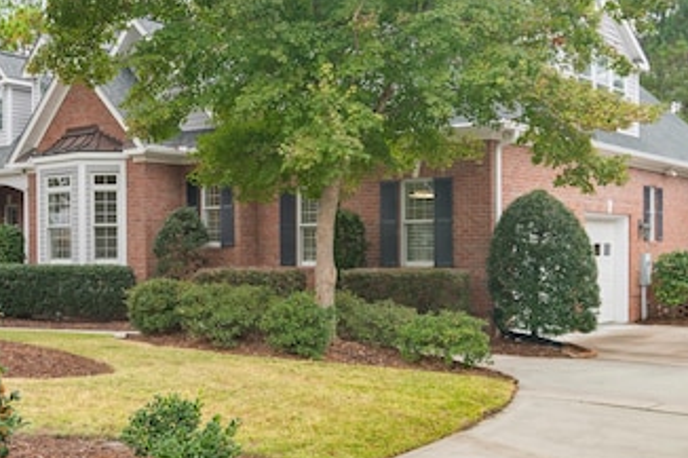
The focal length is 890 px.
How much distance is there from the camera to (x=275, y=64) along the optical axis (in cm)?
1142

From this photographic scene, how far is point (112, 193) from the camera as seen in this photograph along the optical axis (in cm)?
1817

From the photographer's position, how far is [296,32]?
10.9 meters

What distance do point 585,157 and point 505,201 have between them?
291 centimetres

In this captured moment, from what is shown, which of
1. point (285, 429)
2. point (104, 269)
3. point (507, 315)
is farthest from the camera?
point (104, 269)

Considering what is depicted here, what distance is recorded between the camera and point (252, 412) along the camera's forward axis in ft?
24.9

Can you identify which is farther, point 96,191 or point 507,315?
point 96,191

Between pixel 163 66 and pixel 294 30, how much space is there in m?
2.10

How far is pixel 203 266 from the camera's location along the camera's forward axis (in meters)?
17.5

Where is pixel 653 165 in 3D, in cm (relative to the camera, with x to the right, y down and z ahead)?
(646, -131, 2016)

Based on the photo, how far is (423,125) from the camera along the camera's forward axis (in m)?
12.2

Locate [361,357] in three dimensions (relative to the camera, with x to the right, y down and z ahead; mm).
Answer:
(213, 1641, 11437)

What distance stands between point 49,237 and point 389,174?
796 centimetres

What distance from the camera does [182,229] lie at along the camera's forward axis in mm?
17285

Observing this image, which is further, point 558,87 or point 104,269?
point 104,269

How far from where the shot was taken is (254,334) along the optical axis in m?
12.3

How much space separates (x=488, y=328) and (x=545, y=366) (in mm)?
3192

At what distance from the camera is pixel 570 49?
12686 mm

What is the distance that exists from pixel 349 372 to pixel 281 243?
7.44 metres

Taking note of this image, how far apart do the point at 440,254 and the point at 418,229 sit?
0.74 m

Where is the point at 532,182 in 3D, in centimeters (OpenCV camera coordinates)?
(327, -80, 1641)

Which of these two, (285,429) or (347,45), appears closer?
(285,429)

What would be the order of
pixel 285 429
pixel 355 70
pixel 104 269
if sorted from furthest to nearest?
1. pixel 104 269
2. pixel 355 70
3. pixel 285 429
